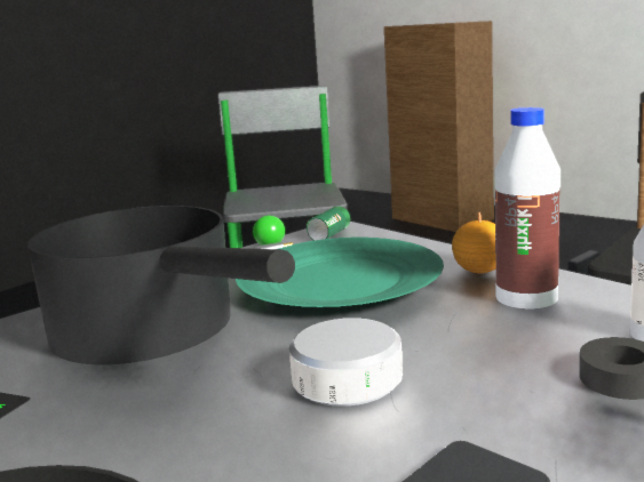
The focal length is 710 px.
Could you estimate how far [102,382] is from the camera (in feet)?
1.911

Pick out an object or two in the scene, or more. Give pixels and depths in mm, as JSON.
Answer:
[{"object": "ball", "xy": [269, 230], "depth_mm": 879}, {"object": "pot", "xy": [142, 284], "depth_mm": 594}]

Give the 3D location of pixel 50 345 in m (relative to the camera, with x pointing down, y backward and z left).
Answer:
(0.091, -0.642, 0.236)

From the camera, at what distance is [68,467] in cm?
36.5

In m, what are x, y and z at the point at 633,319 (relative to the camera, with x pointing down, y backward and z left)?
(0.065, -0.574, -0.258)

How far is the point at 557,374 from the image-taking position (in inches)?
20.90

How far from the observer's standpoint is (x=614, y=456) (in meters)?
0.428

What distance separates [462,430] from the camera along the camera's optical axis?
471 mm

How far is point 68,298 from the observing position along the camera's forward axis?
1.970 feet

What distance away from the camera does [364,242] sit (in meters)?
0.843

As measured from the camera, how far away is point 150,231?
74.8cm
